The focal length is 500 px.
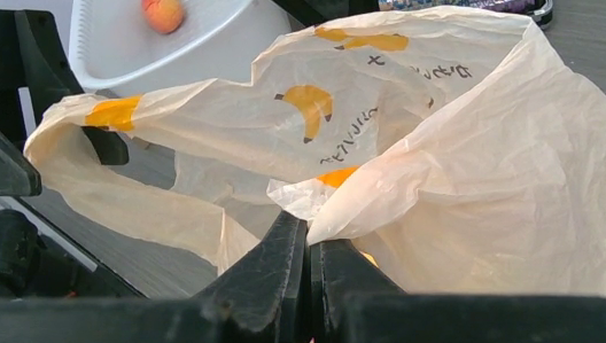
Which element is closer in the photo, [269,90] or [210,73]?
[269,90]

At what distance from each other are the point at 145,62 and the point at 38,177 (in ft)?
1.915

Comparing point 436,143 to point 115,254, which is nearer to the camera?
point 436,143

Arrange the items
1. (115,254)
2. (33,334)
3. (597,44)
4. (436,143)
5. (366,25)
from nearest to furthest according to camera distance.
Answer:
(33,334) → (436,143) → (366,25) → (597,44) → (115,254)

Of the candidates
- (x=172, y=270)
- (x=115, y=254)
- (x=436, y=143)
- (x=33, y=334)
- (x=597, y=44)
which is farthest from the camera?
(x=115, y=254)

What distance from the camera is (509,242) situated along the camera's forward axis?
0.147 metres

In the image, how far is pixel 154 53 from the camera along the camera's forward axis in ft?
2.661

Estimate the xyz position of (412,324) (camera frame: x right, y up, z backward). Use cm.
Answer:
(0.7, -1.0, -3.3)

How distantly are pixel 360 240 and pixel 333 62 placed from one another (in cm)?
9.8

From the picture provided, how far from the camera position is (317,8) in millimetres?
553

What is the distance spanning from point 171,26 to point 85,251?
38.0 cm

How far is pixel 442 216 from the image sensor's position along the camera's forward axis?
14.1 centimetres

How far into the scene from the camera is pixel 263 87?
0.675ft

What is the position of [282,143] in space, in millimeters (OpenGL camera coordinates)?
(-8, 12, -208)

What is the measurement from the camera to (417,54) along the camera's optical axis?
0.186 meters

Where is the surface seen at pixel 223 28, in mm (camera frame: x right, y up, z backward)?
(-87, 157, -540)

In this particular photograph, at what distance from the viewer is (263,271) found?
9.3cm

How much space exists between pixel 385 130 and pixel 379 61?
0.028 meters

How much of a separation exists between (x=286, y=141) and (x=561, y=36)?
44.9 cm

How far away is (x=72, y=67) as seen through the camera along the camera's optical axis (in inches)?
24.26

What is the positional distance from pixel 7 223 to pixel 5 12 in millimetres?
319

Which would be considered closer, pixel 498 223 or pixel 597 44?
pixel 498 223

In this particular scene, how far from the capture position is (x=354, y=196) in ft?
0.384
